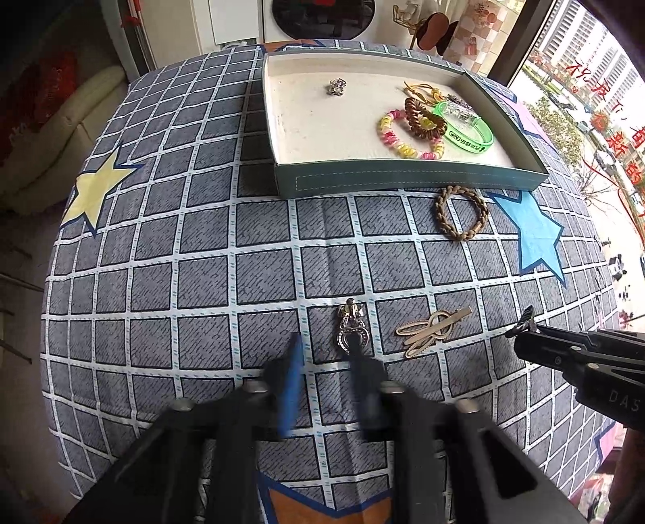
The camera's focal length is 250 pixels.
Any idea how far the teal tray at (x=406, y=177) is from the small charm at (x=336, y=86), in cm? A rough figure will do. 15 centimetres.
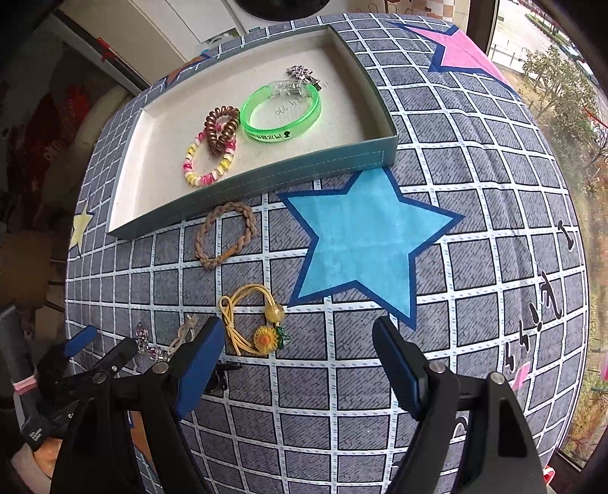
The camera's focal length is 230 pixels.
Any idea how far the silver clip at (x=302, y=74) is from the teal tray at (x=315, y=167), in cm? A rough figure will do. 13 centimetres.
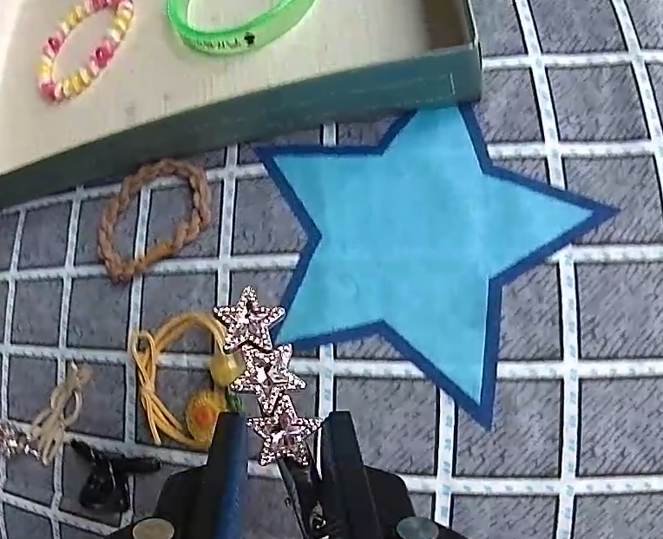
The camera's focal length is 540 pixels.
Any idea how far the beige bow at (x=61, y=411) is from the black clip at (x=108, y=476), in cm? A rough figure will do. 5 centimetres.
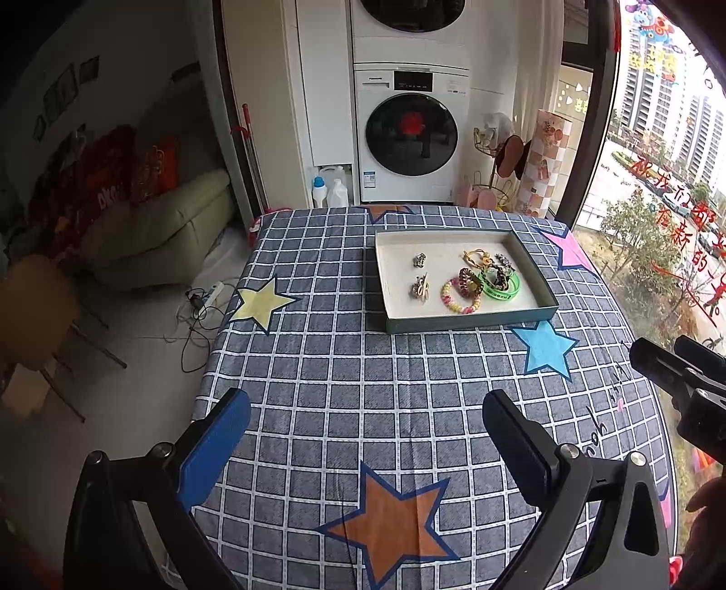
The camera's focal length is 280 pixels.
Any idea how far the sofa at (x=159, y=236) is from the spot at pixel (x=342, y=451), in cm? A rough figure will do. 114 centimetres.
